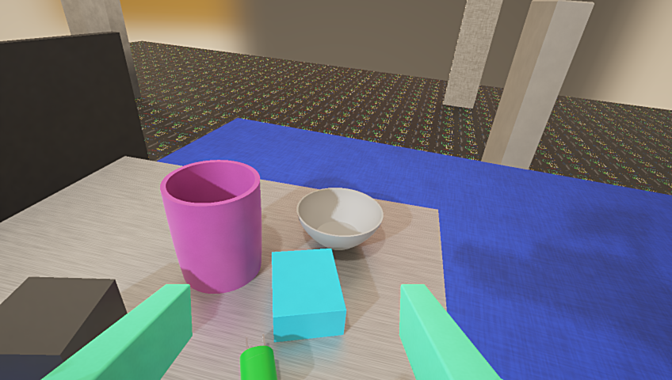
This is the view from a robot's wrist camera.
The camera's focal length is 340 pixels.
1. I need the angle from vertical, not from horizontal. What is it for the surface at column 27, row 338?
90°
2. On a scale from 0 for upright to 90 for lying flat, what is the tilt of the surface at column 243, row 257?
2°
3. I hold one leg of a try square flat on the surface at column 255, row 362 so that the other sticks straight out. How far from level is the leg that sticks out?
86°
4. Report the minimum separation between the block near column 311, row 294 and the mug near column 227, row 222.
1.4cm
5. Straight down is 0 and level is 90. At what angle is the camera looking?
60°
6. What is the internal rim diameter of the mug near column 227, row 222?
7.4cm
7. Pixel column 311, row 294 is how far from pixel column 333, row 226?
13.1cm
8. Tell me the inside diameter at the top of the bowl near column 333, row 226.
9.2cm
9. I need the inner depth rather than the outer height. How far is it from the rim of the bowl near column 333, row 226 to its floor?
3.4cm
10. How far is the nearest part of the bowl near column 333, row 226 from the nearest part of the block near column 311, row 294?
0.8cm
